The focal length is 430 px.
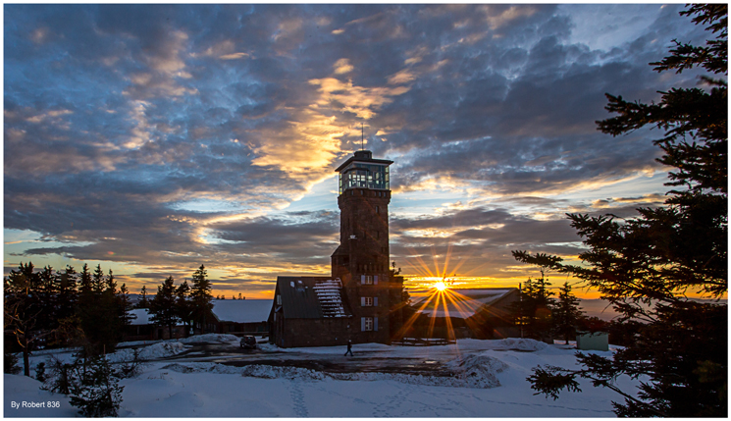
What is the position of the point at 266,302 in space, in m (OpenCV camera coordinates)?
(-18.20, 16.93, 79.12)

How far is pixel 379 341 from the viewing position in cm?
5025

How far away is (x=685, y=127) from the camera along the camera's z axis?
853cm

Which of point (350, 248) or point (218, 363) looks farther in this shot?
point (350, 248)

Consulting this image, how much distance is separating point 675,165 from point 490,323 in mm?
50208

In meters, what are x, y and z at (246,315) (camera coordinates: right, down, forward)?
(-19.22, 16.99, 69.75)

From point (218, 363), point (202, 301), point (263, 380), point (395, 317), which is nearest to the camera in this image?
point (263, 380)

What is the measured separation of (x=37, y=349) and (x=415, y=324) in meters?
45.5

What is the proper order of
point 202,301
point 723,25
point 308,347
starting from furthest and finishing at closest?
point 202,301 > point 308,347 > point 723,25

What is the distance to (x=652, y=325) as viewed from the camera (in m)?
11.5

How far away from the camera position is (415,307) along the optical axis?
64.8 m

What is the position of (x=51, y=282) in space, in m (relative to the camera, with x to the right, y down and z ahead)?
(-41.14, 9.39, 56.47)

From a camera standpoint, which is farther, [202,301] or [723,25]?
[202,301]

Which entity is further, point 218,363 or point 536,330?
point 536,330

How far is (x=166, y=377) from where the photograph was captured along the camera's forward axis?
2509 cm

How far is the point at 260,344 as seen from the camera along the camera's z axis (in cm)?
5072

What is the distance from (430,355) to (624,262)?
30932 mm

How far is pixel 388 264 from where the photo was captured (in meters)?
52.3

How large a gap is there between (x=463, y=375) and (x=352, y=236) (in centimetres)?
2534

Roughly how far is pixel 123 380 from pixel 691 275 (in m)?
27.0

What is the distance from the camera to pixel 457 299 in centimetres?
7250

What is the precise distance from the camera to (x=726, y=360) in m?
9.17

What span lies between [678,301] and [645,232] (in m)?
1.82
